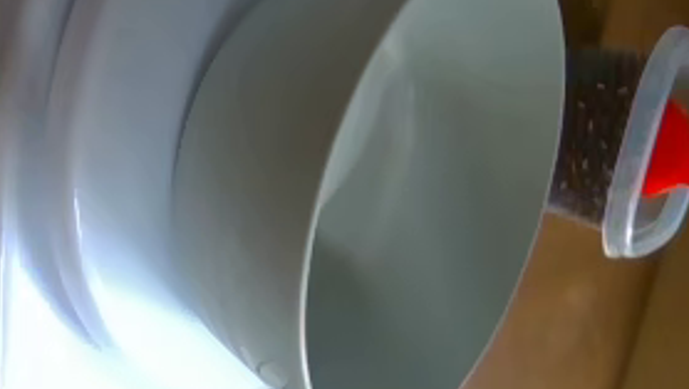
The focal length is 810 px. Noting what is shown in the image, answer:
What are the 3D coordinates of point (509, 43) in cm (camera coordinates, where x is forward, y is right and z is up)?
(21.3, 4.3, 3.9)

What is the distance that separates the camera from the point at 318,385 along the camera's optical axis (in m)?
0.20

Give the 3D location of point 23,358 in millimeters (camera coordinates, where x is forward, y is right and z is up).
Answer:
(173, -70, -36)

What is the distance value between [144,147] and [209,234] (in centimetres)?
2.2

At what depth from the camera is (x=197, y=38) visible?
17.0 centimetres

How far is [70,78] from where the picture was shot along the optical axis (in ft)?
0.51

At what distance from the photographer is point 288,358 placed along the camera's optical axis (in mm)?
148

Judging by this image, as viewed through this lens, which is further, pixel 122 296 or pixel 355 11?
pixel 122 296

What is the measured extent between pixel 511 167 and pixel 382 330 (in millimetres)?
60

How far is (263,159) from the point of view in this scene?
0.15m

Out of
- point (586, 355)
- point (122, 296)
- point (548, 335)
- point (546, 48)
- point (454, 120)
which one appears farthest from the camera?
point (586, 355)

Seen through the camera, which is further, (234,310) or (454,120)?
(454,120)

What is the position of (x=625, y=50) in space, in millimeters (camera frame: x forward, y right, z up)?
(411, 142, 72)

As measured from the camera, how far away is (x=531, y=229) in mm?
235

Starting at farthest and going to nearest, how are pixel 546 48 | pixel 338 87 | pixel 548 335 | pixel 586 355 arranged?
pixel 586 355 → pixel 548 335 → pixel 546 48 → pixel 338 87

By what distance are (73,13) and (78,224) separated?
0.04 m

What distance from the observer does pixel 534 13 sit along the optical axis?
20.3 cm

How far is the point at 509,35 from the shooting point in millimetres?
211

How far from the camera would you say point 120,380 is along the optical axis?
0.20 m

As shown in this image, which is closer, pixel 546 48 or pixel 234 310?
pixel 234 310

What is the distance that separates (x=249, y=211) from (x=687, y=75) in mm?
409

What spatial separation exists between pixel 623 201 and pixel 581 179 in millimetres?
27

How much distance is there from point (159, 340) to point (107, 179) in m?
0.04
